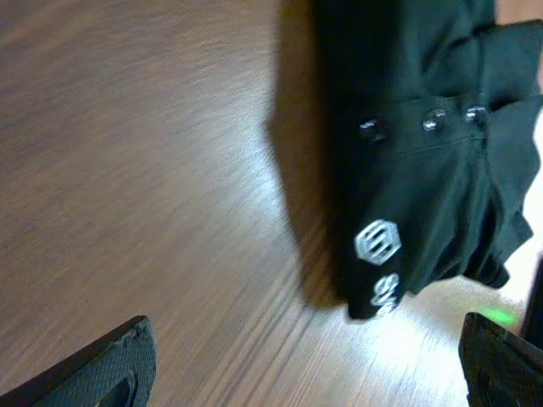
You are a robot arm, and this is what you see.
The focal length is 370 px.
The gap from the gripper tips to the black garment at pixel (436, 101) is around 15.1 centimetres.
